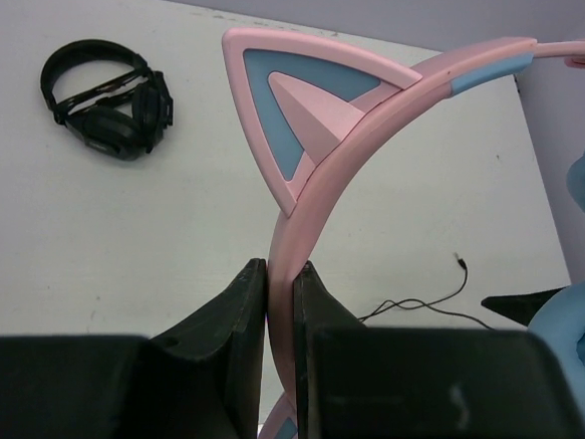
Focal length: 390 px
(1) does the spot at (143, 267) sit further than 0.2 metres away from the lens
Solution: Yes
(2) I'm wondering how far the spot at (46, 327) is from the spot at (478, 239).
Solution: Approx. 0.698 metres
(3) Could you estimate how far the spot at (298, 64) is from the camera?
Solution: Approx. 0.100 metres
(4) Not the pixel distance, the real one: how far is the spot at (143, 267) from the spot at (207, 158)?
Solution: Approx. 0.195 metres
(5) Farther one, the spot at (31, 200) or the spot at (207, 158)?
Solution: The spot at (207, 158)
